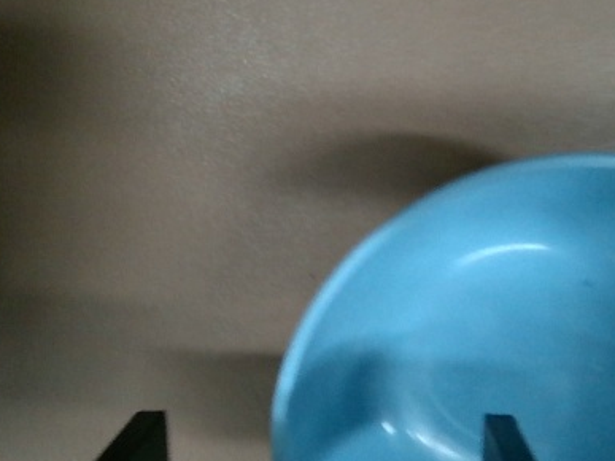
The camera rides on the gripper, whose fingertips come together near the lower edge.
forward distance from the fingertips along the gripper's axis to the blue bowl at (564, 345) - 13 mm
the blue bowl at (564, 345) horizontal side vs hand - right
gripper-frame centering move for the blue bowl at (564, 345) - 68 mm right, then 27 mm up
